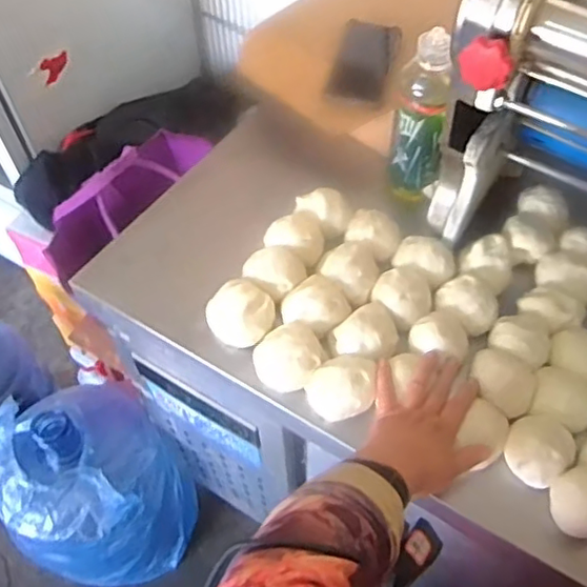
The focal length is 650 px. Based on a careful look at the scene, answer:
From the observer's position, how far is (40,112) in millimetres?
1292

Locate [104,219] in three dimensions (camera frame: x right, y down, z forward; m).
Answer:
(-0.289, -0.115, 1.043)

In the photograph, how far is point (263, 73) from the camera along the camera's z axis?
0.895 m

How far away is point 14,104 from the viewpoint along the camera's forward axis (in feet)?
4.072

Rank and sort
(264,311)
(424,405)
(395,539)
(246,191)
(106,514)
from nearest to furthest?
(395,539) → (424,405) → (264,311) → (246,191) → (106,514)

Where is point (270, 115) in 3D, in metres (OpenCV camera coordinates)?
(-0.032, -0.265, 0.970)

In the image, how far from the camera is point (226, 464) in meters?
1.061

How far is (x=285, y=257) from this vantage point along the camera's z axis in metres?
0.769

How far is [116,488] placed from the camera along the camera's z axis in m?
1.068

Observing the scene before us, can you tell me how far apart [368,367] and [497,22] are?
1.155 ft

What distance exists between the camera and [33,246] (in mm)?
1314

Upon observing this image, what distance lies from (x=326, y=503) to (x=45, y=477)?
0.746 metres

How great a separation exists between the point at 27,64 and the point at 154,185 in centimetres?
33.9

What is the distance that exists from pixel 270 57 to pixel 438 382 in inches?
20.25

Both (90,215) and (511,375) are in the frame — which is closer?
(511,375)

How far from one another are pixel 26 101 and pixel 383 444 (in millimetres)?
1010

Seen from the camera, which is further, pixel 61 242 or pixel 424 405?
pixel 61 242

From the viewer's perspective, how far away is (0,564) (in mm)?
1430

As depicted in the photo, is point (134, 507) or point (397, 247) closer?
point (397, 247)

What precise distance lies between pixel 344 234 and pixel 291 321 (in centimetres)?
14.9

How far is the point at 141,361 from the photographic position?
88.8 cm

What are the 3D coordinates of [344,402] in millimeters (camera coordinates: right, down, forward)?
(54, 113, 672)

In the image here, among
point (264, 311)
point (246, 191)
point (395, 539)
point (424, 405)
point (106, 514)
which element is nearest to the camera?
point (395, 539)
